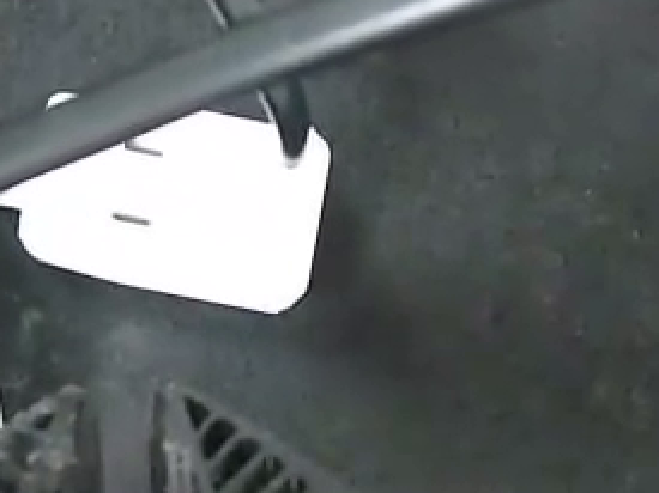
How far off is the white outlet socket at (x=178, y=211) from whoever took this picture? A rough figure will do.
17 cm
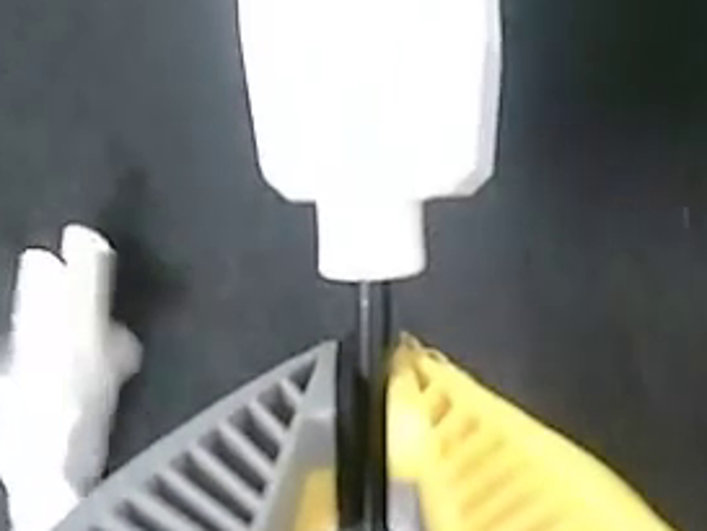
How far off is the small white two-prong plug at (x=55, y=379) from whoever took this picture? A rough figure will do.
15 cm
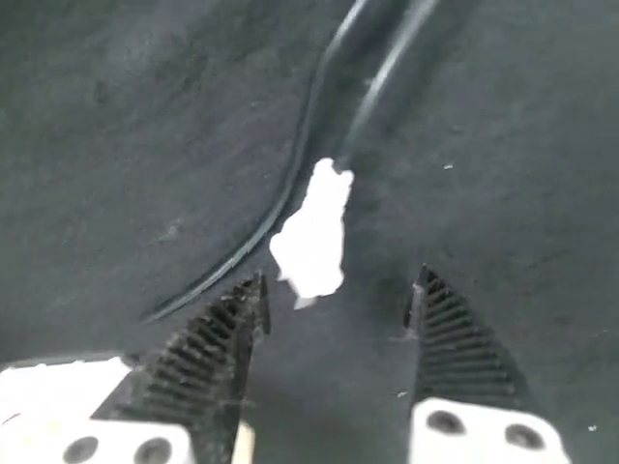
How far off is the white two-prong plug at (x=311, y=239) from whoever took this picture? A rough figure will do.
14 cm
